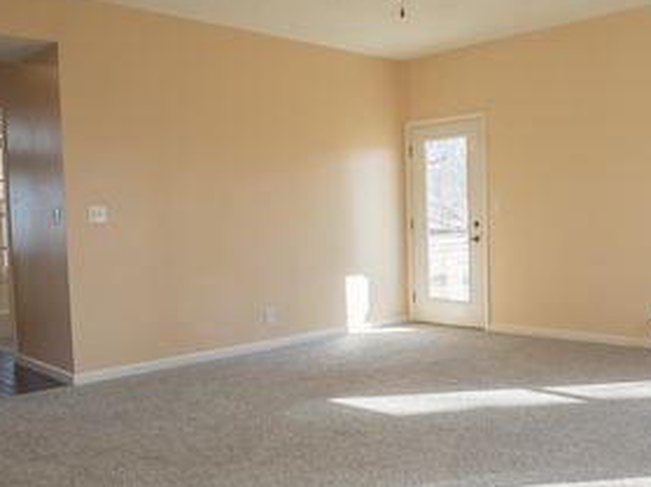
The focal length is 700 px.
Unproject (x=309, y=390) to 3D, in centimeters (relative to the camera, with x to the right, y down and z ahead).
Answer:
(-8, 97, 462)

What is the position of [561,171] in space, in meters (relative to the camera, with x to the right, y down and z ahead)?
(2.05, -0.63, 5.83)

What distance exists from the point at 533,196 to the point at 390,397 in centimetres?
265

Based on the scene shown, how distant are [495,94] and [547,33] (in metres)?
0.70

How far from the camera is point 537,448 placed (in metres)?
3.21

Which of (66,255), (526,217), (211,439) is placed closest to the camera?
(211,439)

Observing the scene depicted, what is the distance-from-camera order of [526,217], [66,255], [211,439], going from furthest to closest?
[526,217], [66,255], [211,439]

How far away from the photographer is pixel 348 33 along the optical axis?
6091 mm

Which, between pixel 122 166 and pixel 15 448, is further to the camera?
pixel 122 166

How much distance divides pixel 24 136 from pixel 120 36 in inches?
43.4

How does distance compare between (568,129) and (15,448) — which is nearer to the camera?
(15,448)

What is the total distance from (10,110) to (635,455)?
523cm

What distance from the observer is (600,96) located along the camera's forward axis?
217 inches

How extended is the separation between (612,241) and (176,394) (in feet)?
11.7

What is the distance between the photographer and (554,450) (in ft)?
10.4

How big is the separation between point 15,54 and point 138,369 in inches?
97.4

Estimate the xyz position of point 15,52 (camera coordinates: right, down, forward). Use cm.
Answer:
(-218, -137, 541)

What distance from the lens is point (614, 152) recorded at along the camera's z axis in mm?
5437

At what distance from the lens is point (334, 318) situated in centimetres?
663

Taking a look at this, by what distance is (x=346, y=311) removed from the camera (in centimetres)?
672

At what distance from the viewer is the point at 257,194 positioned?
6.11m

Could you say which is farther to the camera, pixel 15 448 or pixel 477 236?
pixel 477 236

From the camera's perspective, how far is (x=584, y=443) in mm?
3216
